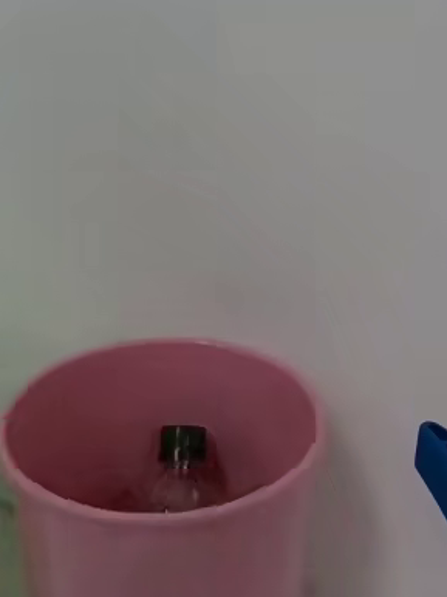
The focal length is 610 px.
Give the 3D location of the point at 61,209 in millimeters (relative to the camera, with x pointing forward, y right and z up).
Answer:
(400, -109, 60)

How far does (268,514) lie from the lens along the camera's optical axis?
10.39 inches

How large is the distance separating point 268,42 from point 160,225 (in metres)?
0.123

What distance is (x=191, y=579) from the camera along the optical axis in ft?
0.855

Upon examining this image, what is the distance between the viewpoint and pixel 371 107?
0.295m

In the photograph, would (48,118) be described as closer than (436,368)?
No

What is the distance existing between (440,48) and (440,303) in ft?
0.398

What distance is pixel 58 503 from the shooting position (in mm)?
251

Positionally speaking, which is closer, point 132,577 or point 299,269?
point 132,577

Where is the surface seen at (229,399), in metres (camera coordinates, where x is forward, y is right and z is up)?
(0.376, 0.003, -0.062)

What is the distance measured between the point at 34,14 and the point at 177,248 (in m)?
0.168

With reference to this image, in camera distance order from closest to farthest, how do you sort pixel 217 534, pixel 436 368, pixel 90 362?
pixel 217 534 → pixel 436 368 → pixel 90 362

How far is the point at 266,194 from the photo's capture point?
13.14 inches

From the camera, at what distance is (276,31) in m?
0.303

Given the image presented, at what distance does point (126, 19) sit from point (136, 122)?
0.058 m

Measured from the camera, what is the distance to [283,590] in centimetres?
30.2

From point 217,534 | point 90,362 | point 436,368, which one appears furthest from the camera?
point 90,362

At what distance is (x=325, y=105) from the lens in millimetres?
304

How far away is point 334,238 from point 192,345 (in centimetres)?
11.1

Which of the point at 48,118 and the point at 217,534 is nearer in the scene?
the point at 217,534

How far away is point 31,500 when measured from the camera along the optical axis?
10.24 inches

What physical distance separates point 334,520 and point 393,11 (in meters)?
0.290

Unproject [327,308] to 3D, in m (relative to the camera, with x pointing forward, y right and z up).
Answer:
(0.340, 0.056, -0.005)
